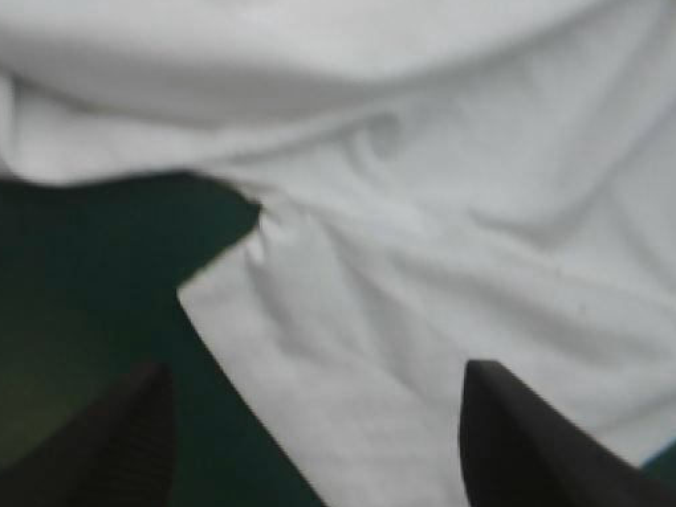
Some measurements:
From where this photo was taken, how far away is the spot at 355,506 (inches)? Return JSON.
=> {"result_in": 10.9}
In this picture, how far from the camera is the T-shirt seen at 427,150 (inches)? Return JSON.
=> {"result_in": 11.2}
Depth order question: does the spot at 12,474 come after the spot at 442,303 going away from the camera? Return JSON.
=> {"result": false}
